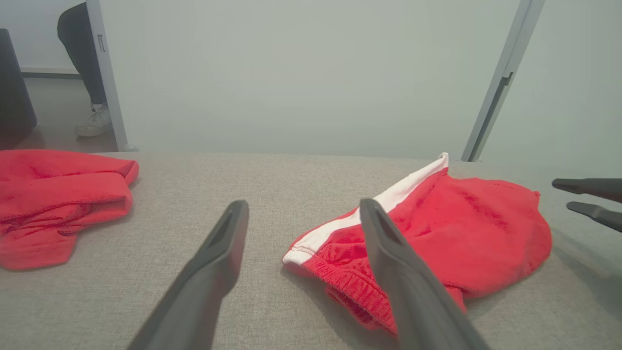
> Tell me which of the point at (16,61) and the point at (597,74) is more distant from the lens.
the point at (16,61)
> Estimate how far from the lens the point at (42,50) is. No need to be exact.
approximately 2.14 meters
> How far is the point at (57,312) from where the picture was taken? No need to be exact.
approximately 0.18 meters
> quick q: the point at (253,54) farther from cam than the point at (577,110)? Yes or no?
no
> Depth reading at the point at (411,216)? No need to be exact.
approximately 0.28 meters
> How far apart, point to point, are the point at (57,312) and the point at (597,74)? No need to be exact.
approximately 1.21 meters
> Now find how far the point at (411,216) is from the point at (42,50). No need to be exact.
approximately 3.09 meters
